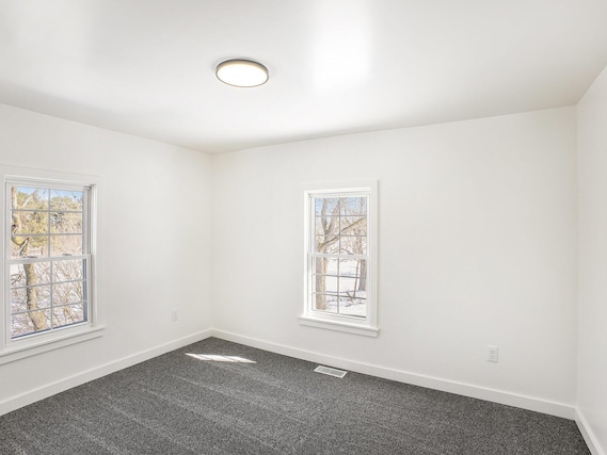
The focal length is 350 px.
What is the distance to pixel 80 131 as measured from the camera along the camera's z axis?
3185 millimetres

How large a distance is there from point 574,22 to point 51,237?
12.9ft

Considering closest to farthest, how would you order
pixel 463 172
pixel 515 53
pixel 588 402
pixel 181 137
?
pixel 515 53 < pixel 588 402 < pixel 463 172 < pixel 181 137

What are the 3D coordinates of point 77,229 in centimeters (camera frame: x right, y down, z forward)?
(-217, 2, 330)

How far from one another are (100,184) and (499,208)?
12.0 feet

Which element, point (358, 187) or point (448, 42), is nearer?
point (448, 42)

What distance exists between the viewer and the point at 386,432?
8.32 ft

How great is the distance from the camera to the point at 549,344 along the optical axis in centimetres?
283

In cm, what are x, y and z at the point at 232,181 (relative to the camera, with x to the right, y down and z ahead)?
(-92, -59, 448)

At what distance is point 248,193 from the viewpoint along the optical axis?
4.35 m

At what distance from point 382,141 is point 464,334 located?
193cm

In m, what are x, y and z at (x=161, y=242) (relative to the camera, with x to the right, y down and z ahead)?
(-1.63, 0.17, 3.99)

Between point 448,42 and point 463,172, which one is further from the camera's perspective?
point 463,172

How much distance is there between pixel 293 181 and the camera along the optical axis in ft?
13.2

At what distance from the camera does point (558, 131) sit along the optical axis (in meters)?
2.82

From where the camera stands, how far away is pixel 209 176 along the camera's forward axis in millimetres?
4614

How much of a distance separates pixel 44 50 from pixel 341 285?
124 inches

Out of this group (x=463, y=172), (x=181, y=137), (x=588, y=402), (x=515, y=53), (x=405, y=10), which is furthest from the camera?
(x=181, y=137)

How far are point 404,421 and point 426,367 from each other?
28.9 inches

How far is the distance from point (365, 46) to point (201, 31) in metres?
0.84

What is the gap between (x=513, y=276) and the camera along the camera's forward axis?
117 inches

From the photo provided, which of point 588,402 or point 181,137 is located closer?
point 588,402

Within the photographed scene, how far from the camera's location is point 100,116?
3002 mm
